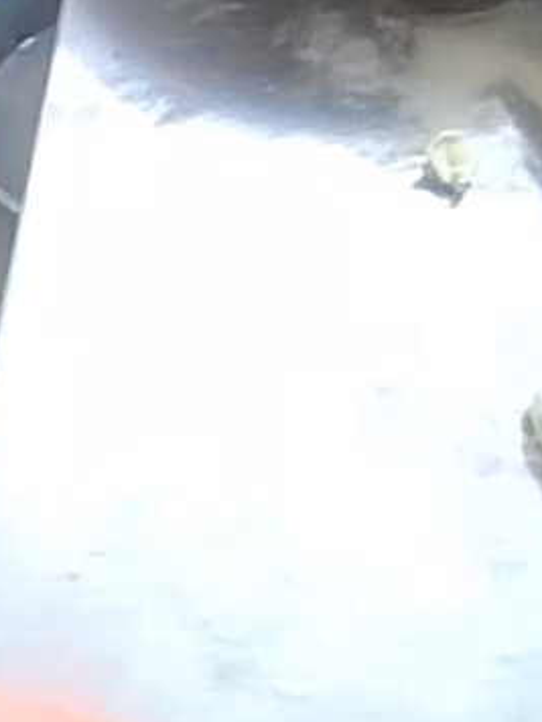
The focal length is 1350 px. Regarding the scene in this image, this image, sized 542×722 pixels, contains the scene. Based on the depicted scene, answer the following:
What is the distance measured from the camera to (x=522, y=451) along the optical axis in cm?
48.3

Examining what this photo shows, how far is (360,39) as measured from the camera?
549 millimetres

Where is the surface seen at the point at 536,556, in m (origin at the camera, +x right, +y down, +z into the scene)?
(0.087, 0.063, 0.469)

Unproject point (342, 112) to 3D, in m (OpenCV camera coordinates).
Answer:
(0.028, -0.099, 0.535)

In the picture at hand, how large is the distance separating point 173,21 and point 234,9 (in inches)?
1.02

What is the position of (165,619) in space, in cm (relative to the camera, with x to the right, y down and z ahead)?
(-3.4, 8.1, 43.7)

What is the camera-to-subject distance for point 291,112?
0.530 m

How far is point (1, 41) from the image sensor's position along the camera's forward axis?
133.6cm

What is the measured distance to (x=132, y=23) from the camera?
0.539m

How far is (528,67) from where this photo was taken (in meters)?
0.551

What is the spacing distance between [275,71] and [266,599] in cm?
21.0

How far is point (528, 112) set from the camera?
54.3 cm

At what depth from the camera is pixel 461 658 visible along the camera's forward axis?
44.7cm

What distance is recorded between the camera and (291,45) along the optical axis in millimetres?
540

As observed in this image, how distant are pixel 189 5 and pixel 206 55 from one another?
0.029 m
